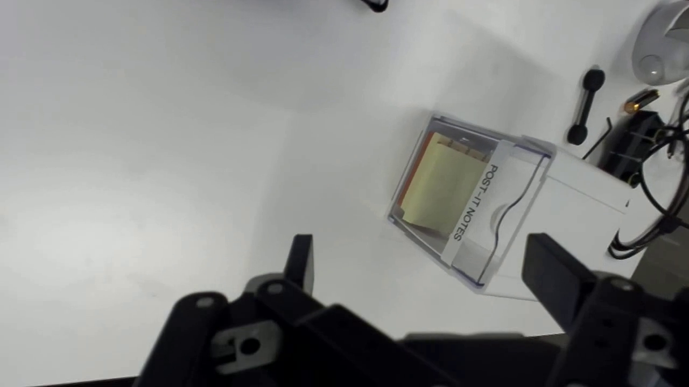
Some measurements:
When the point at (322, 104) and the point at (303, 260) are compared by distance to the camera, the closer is the point at (303, 260).
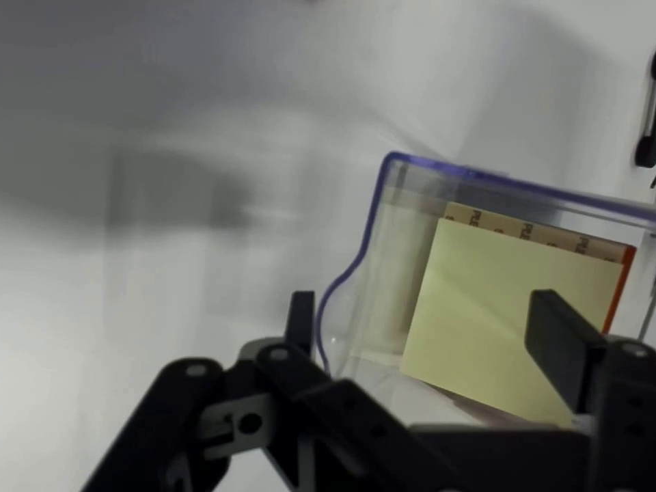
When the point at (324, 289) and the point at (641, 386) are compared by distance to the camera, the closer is the point at (641, 386).
